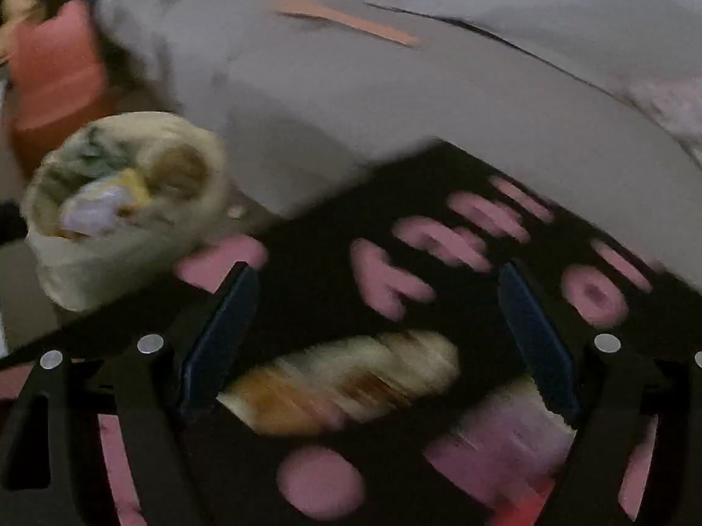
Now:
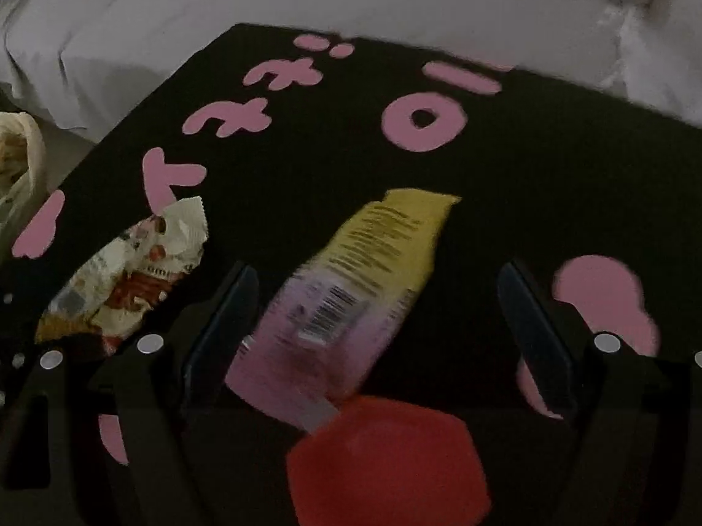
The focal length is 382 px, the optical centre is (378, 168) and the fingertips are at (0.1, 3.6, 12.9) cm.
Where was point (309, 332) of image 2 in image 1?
[522, 442]
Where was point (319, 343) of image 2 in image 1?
[526, 449]
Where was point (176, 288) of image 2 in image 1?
[413, 403]
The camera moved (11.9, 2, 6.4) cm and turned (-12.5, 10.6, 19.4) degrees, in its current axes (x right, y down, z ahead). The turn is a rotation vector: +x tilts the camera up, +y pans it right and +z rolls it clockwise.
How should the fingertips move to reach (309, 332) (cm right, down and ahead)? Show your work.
Match in image 1: (522, 442)
Lens distortion: too large to triangulate
Estimated depth ≈ 14.7 cm
Right of the camera ≈ -2.9 cm
Down from the camera ≈ 6.9 cm
From the fingertips = (right, down, depth) − fingertips = (-2.9, 6.9, 14.7) − (0.1, 3.6, 12.9) = (-3.0, 3.3, 1.8) cm
If I closed now, would that point be between the fingertips? no
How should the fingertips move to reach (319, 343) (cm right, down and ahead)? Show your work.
Match in image 1: (526, 449)
Lens distortion: too large to triangulate
Estimated depth ≈ 14.5 cm
Right of the camera ≈ -2.4 cm
Down from the camera ≈ 7.3 cm
From the fingertips = (right, down, depth) − fingertips = (-2.4, 7.3, 14.5) − (0.1, 3.6, 12.9) = (-2.5, 3.7, 1.6) cm
If I closed now, would that point be between the fingertips? no
